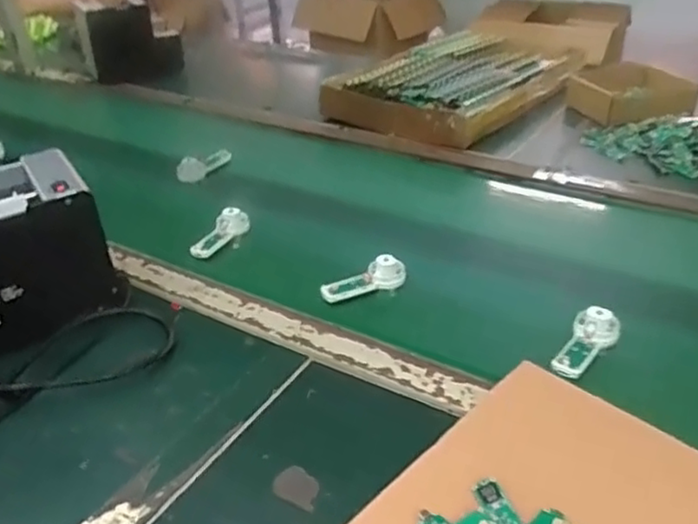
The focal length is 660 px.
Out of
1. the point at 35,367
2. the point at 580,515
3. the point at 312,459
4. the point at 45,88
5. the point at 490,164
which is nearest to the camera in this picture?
the point at 580,515

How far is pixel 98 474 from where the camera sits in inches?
20.54

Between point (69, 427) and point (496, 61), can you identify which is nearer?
point (69, 427)

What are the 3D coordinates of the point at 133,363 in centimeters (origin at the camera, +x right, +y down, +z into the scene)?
(-20.3, 9.6, 62.3)

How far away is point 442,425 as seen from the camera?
0.550m

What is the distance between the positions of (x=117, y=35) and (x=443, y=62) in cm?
65.1

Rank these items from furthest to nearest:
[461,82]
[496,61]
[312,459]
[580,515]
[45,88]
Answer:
[45,88]
[496,61]
[461,82]
[312,459]
[580,515]

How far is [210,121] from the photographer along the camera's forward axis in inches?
46.33

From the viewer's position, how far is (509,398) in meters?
0.558

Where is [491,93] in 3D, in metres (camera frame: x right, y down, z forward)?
(0.227, -0.270, 1.061)

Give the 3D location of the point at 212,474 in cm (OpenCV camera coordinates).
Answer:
(-10.7, 16.7, 52.1)

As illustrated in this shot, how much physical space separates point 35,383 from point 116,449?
12.0 centimetres

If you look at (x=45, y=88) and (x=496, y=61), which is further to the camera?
(x=45, y=88)

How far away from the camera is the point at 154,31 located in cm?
133.2

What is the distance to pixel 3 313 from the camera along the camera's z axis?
62.7cm

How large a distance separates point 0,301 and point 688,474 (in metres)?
0.597

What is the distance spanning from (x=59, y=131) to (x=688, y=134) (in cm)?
113.8

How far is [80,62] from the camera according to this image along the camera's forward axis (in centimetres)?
140.1

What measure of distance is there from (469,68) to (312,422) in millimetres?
810

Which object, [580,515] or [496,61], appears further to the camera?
[496,61]

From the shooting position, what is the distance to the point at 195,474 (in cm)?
52.4

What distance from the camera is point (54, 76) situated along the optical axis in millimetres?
1399

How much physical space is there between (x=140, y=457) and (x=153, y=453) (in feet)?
0.034
